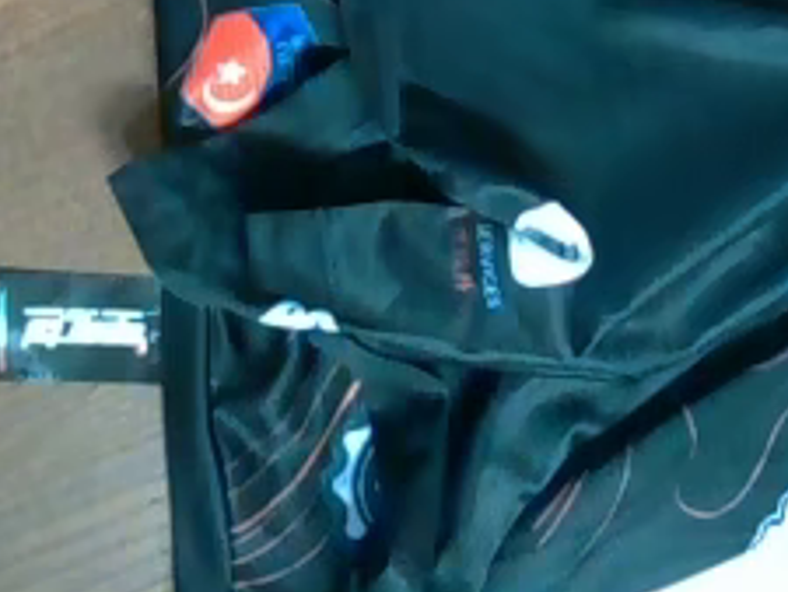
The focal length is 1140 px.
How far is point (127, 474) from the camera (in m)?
0.320
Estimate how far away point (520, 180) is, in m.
0.285
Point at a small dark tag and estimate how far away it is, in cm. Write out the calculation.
Position in the image: (68, 320)
Edges: (75, 274), (75, 380)
Size in the image = 380 − 274 = 106 px
Actual size ≈ 2.9 cm
Distance = focal length × actual size / size in the image = 1140 × 2.9 / 106 = 31.2 cm
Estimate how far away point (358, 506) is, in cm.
31.9
